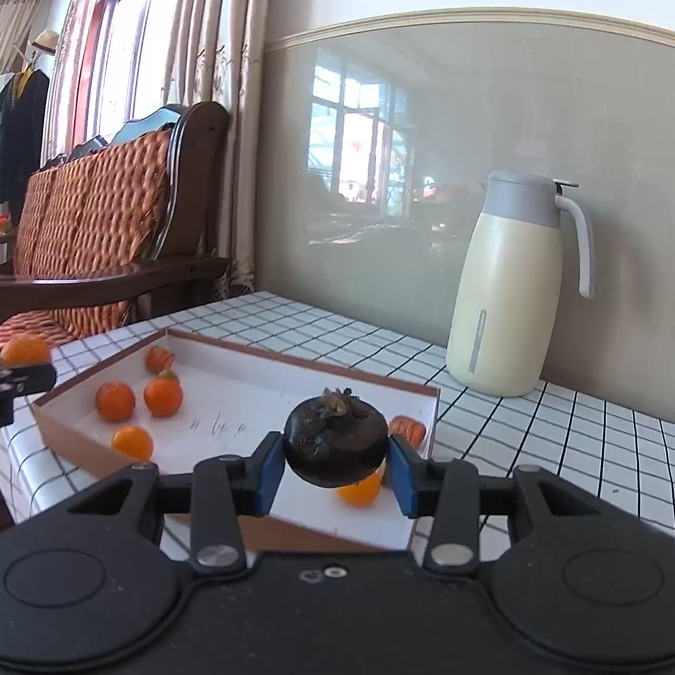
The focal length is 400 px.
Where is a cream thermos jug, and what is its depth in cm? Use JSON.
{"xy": [507, 300], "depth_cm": 43.0}
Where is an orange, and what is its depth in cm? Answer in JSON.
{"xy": [116, 400], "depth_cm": 33.9}
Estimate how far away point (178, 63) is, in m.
0.73
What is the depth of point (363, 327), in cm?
66.3
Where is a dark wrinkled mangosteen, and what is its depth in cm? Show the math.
Pixel: (335, 434)
Edges: (285, 438), (387, 438)
Size in pixels = 387 - 285 = 102 px
Physical size ≈ 3.5 cm
Distance from the camera = focal length × physical size / size in pixels = 400 × 3.5 / 102 = 13.7 cm
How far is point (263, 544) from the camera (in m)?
0.23
